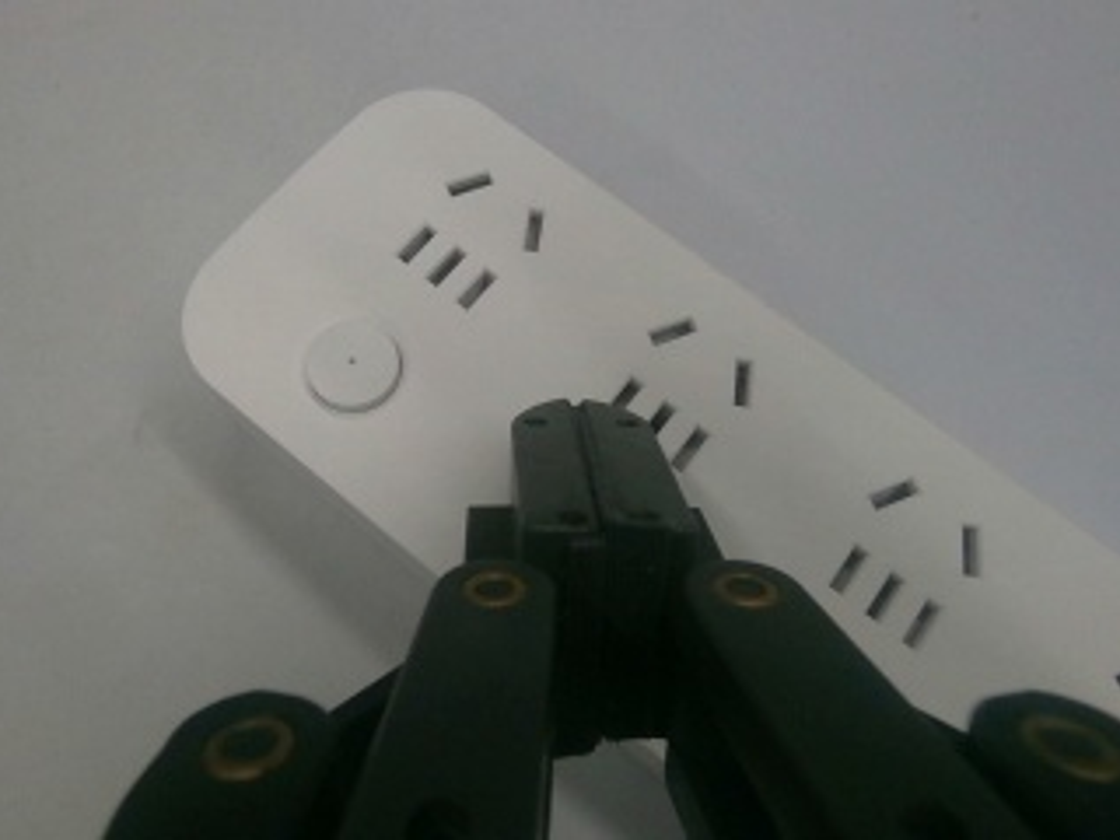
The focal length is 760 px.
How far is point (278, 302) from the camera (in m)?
0.12
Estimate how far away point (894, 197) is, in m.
0.17
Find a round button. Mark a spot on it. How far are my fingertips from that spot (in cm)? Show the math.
Where the fingertips would meet: at (552, 464), depth ≈ 11.2 cm
Round button: at (351, 369), depth ≈ 11.7 cm
Ahead = object depth - fingertip depth = 11.7 - 11.2 = 0.5 cm
Right of the fingertips ≈ -3.0 cm
Down from the fingertips ≈ -1.4 cm
Distance = √(ahead² + right² + down²) = √(0.5² + (-3.0)² + (-1.4)²) = 3.3 cm
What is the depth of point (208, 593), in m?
0.14
